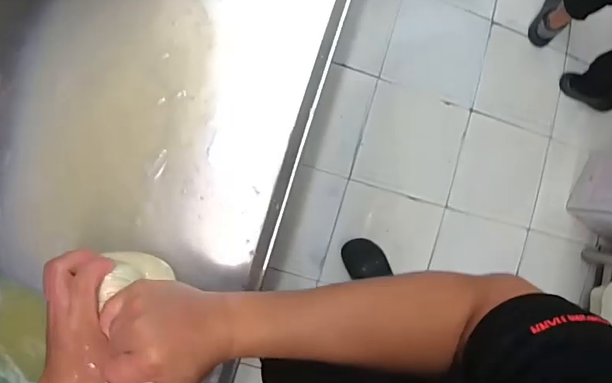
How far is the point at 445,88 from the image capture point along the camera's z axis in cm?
136.5

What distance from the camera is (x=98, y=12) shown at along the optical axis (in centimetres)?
44.7

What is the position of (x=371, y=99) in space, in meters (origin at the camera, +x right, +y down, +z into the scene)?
(0.187, -0.261, 1.342)

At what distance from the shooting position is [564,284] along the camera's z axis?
1491 millimetres

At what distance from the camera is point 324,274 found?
1.33 m

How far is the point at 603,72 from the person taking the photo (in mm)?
1267

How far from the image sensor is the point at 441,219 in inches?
54.41

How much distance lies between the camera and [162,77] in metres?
0.45

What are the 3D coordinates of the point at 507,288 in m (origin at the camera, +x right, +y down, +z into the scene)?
(0.161, 0.083, 0.357)

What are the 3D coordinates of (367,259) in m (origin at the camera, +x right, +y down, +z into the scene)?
(0.170, 0.193, 1.333)

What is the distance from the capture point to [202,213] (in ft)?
1.53

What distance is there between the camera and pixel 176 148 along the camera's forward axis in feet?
1.50
